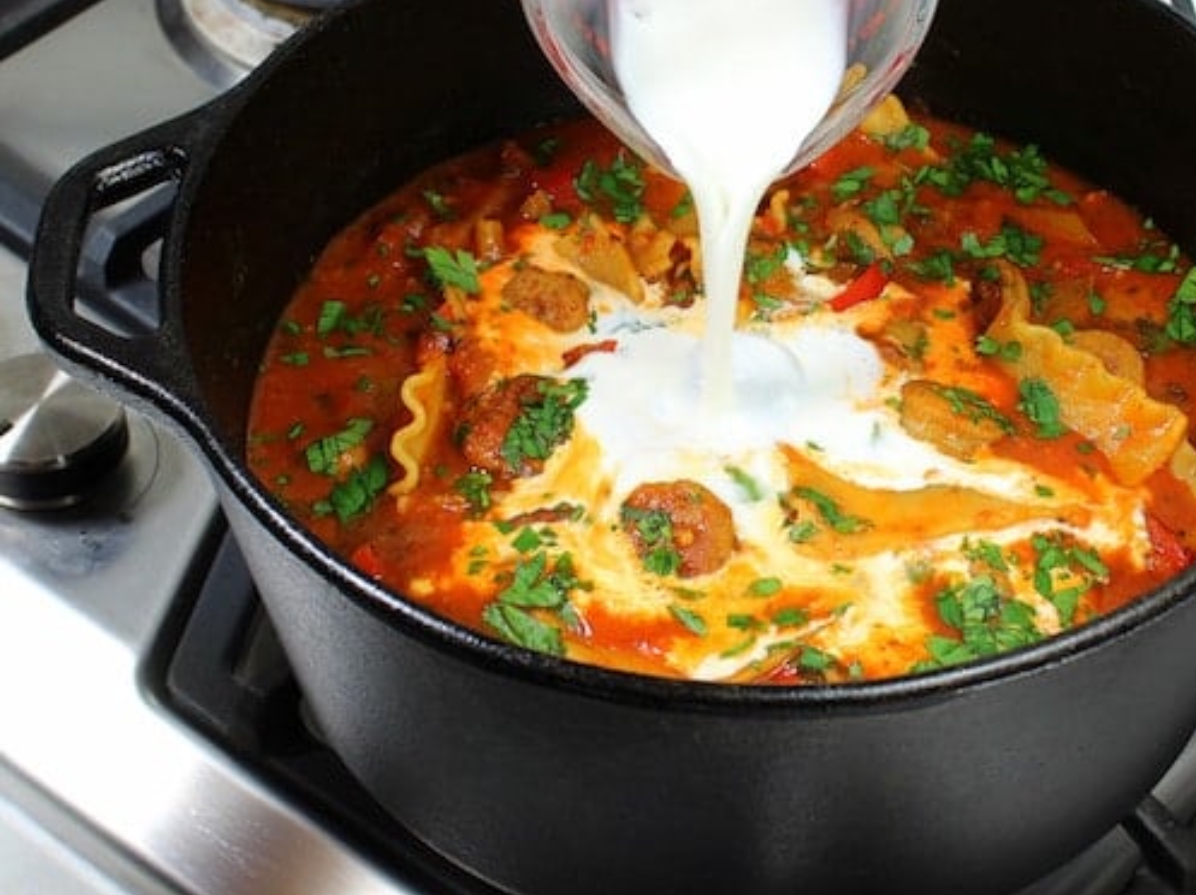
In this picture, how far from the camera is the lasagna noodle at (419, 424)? 34.7 in
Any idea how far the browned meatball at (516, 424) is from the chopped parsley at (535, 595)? 2.3 in
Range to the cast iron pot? 28.1 in
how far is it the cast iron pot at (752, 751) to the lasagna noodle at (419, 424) 7.6 in
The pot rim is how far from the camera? 27.5 in
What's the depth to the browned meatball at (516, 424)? 34.4 in
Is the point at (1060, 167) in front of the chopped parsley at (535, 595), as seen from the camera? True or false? false
